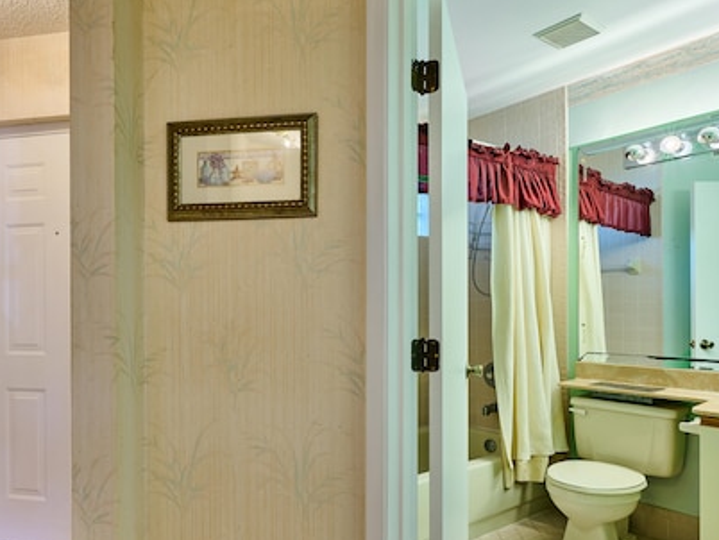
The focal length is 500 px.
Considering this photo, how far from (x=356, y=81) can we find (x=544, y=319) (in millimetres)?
1898

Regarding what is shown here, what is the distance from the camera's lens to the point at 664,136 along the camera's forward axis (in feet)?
9.23

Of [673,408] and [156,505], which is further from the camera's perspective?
[673,408]

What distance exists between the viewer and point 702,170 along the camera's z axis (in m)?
2.72

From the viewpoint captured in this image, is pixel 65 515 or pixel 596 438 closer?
pixel 65 515

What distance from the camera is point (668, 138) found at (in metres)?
2.78

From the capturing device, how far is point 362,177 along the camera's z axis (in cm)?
144

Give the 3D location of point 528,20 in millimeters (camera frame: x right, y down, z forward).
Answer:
(733, -1112, 2455)

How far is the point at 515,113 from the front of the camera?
3.31 m

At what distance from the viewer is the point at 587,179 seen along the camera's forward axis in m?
3.04

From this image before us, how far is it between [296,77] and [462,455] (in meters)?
1.34

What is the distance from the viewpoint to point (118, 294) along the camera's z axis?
1.27m

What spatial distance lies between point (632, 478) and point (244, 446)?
192 cm

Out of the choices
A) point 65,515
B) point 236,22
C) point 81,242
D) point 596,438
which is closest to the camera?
point 81,242

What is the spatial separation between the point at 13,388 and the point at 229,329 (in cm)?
164

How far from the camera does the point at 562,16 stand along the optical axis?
245 centimetres

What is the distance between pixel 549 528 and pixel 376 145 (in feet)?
8.05

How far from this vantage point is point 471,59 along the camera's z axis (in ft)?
9.13

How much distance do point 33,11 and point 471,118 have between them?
102 inches

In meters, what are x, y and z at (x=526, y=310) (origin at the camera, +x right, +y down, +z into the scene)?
(0.86, 0.22, 2.75)

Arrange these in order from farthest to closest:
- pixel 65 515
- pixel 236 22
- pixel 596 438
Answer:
pixel 596 438 > pixel 65 515 > pixel 236 22

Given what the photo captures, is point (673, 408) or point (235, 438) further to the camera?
point (673, 408)

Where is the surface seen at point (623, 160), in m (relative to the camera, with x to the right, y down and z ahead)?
(1.40, -0.58, 2.96)
